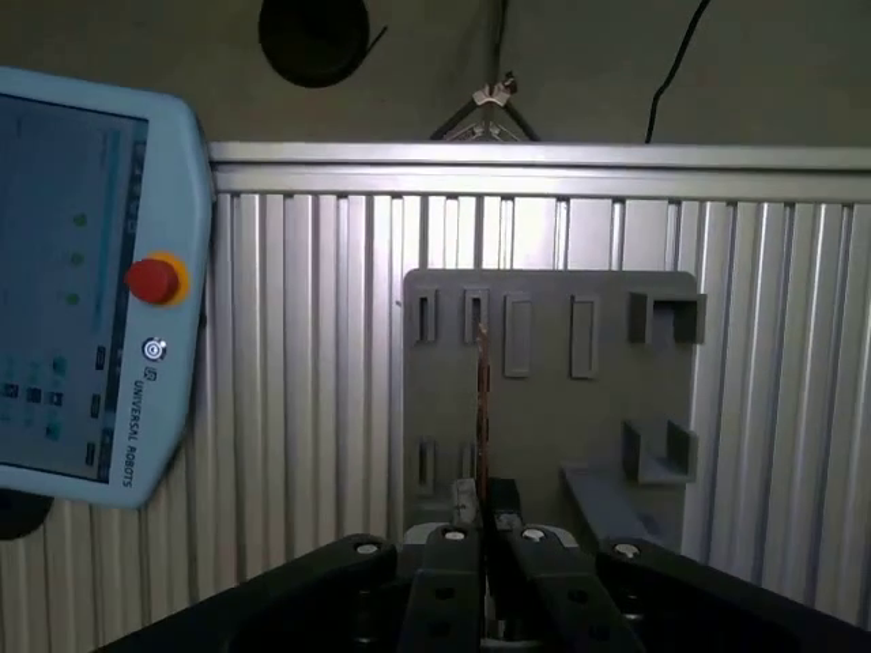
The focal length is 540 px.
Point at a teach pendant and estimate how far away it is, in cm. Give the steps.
Position in the image: (82, 287)
Edge pixels: (106, 85), (106, 505)
Size in pixels = 505 - 85 = 420 px
Real size ≈ 29.2 cm
Distance = focal length · real size / size in pixels = 540 · 29.2 / 420 = 37.5 cm
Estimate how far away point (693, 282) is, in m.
0.38
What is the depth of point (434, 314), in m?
0.38
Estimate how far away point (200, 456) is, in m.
0.41
